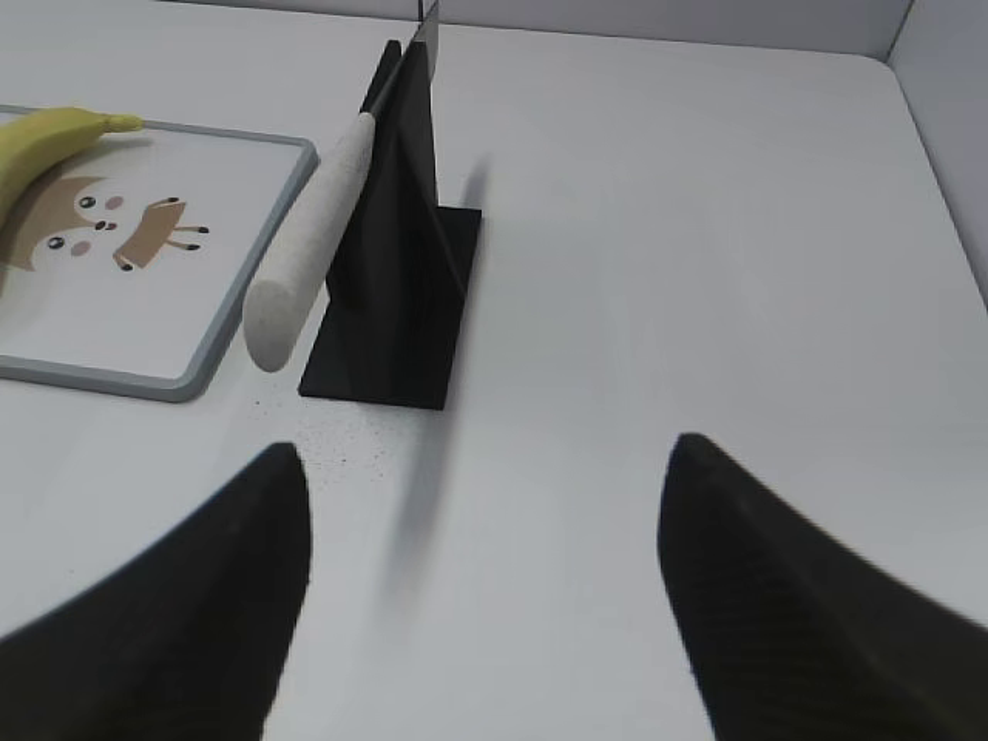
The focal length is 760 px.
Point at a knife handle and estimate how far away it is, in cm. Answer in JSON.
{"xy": [283, 292], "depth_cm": 25.5}
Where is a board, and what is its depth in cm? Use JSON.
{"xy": [131, 250], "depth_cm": 46.7}
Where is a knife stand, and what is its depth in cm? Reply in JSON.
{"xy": [399, 274], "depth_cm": 39.7}
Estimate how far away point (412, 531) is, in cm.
36.1
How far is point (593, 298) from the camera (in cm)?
45.7
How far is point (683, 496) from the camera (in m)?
0.11
